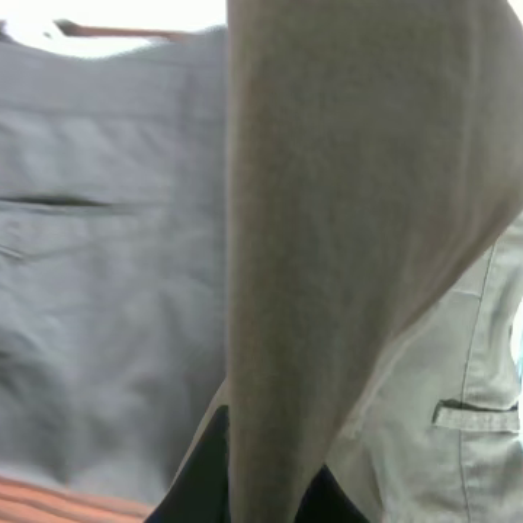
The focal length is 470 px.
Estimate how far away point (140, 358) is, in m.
0.258
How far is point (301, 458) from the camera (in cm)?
6.9
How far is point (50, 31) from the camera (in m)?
0.325
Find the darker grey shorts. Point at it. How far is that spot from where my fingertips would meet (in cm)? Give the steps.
Where the fingertips would meet: pixel (250, 429), depth ≈ 9.5 cm
Darker grey shorts: pixel (23, 355), depth ≈ 26.2 cm
Ahead = object depth - fingertip depth = 26.2 - 9.5 = 16.7 cm
Right of the fingertips ≈ -12.8 cm
Down from the fingertips ≈ 1.8 cm
Distance = √(ahead² + right² + down²) = √(16.7² + (-12.8)² + 1.8²) = 21.1 cm
